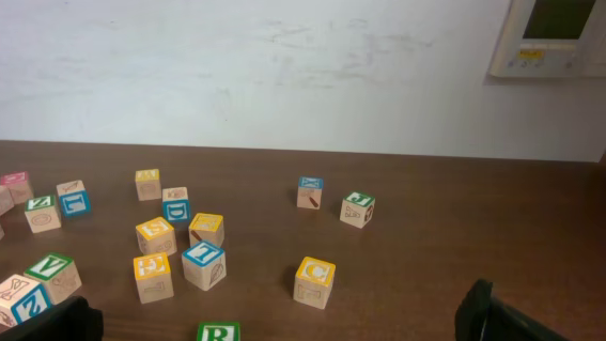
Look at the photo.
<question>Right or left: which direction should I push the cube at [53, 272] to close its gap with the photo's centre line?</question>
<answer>right</answer>
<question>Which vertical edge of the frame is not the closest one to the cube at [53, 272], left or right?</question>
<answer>right</answer>
